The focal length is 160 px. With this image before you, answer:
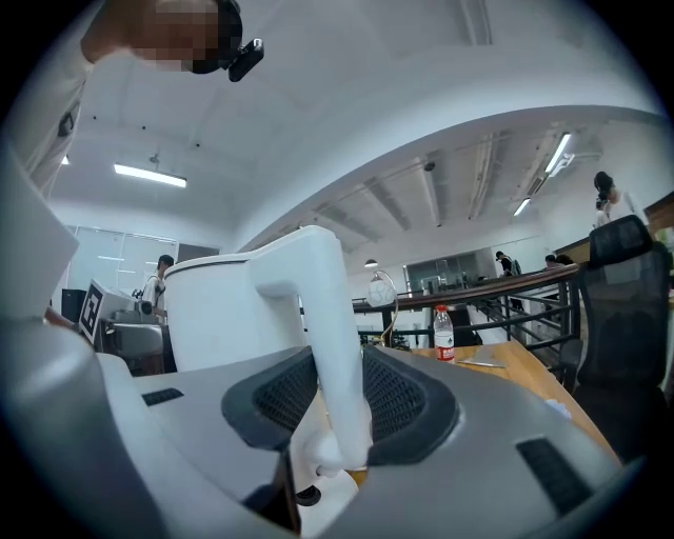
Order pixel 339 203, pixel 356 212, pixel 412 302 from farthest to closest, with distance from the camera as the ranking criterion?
pixel 356 212 → pixel 339 203 → pixel 412 302

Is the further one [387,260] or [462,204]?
[387,260]

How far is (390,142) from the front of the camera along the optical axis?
1.12 m

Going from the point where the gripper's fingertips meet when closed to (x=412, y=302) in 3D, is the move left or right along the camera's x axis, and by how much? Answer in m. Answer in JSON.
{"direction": "right", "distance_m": 0.494}

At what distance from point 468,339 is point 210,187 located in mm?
7480

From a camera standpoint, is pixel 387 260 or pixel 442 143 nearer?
pixel 442 143

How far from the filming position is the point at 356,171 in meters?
1.34

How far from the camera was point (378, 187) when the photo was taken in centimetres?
383.8

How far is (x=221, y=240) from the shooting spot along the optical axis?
10.216ft

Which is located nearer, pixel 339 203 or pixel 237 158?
pixel 237 158

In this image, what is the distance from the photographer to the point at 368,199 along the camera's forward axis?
4198mm

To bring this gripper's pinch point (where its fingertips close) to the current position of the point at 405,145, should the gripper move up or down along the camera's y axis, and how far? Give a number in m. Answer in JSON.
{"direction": "up", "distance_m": 1.052}

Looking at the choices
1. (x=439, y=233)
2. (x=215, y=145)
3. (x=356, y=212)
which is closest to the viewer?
(x=215, y=145)

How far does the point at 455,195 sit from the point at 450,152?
1.93m

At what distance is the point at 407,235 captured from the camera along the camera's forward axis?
6279 mm

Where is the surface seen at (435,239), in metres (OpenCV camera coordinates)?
(3.839, -1.134, 5.639)

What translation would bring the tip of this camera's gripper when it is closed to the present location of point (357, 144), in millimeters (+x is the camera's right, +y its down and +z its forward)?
(203, -1275, 1230)

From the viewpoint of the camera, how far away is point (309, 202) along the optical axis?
1.75 m

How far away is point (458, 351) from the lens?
0.54 meters

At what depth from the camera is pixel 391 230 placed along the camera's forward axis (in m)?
6.25

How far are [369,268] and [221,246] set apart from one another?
548.7 centimetres

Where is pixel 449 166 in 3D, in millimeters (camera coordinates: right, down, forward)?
(2559, -2334, 2850)

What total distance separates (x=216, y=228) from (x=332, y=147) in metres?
3.12

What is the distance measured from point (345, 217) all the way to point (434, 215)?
3.17 m

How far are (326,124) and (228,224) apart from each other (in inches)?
119.77

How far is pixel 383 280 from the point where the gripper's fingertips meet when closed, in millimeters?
616

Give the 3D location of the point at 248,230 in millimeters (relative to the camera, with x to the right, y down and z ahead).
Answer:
(-1658, -709, 2679)
